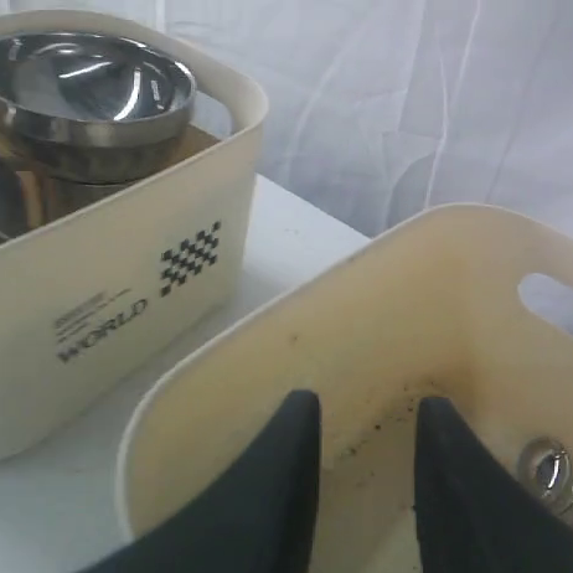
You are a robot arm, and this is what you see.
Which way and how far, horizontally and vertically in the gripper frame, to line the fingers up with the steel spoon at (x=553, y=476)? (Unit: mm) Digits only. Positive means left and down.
[-111, 169]
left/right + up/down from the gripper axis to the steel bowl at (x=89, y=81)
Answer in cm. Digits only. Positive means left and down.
[16.7, -5.0]
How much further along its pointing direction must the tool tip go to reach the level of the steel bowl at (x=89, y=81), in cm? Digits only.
29.2
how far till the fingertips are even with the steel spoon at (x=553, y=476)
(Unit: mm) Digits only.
196
